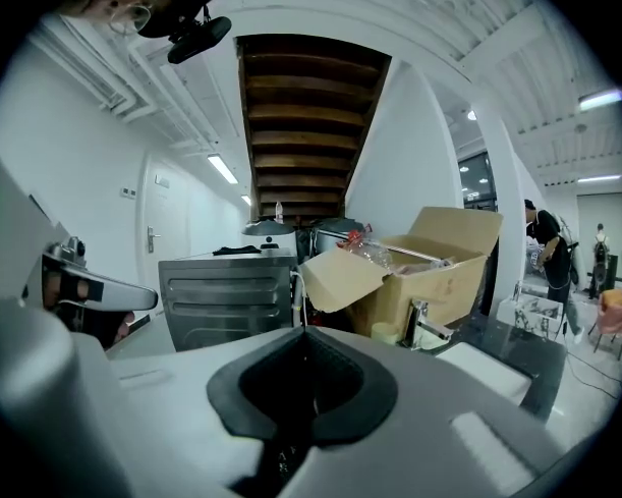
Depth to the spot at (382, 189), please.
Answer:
4.9 ft
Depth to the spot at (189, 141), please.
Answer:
5.0 ft
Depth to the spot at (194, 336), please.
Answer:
1.5 ft
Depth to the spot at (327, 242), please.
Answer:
4.9 ft
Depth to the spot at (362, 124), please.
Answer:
4.4 ft
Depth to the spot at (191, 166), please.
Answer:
7.1 ft
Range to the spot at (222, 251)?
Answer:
2.7 ft
